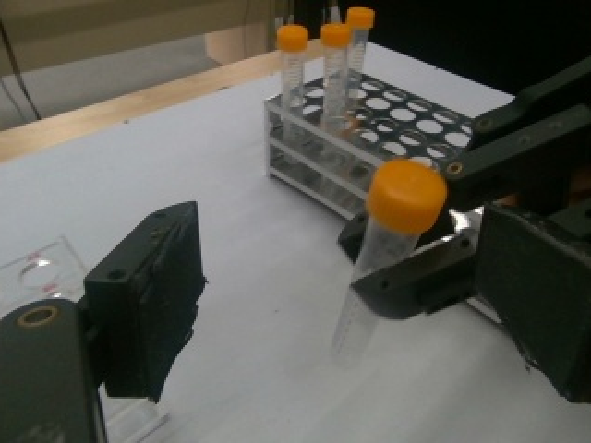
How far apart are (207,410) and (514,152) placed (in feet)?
0.614

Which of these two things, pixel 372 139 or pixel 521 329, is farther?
pixel 372 139

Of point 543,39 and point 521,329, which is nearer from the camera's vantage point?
point 521,329

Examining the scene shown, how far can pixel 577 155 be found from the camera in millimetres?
135

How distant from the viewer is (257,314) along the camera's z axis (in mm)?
254

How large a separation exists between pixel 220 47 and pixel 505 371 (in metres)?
2.151

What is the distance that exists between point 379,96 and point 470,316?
0.178 metres

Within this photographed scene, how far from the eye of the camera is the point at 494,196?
0.145 metres

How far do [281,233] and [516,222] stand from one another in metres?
0.233

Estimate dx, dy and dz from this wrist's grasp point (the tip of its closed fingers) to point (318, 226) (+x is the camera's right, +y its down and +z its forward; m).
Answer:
(0.008, 0.002, 0.204)

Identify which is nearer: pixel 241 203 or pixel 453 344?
pixel 453 344

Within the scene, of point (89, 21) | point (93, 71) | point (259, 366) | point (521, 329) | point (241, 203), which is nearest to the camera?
point (521, 329)

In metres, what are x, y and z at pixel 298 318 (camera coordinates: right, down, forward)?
(0.002, 0.061, 0.254)

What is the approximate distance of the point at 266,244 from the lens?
0.299 meters

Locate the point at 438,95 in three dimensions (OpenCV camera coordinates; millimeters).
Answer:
(178, -157, 496)

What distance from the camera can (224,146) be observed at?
395 mm

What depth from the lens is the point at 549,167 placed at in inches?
5.40

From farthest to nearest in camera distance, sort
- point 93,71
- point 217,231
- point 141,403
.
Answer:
point 93,71, point 217,231, point 141,403

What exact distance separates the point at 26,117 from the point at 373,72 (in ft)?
4.725

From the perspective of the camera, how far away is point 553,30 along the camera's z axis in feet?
3.094

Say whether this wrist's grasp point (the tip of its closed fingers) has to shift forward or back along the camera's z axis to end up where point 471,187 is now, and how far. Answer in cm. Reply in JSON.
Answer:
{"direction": "forward", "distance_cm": 3.1}

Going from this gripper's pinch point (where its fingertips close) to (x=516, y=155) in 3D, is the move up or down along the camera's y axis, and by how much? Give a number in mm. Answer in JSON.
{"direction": "up", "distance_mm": 24}

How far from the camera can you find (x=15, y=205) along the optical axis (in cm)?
32.2

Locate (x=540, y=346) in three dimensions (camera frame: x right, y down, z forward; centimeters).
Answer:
(4.8, 2.4, 7.7)

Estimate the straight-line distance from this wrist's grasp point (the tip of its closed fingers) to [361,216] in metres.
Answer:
0.043

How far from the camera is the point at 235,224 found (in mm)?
315

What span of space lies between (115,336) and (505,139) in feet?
0.441
